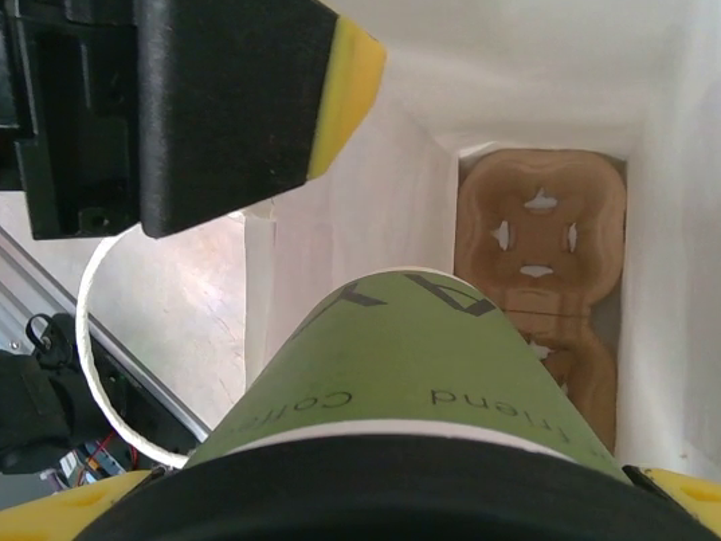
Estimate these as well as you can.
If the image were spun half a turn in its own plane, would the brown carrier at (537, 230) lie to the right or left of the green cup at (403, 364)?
Left

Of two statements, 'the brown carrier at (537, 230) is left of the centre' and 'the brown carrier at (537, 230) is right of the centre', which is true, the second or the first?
The second

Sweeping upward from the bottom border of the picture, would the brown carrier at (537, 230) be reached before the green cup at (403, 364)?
No

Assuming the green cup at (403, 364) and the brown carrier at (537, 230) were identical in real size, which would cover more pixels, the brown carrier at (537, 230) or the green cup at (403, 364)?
The green cup

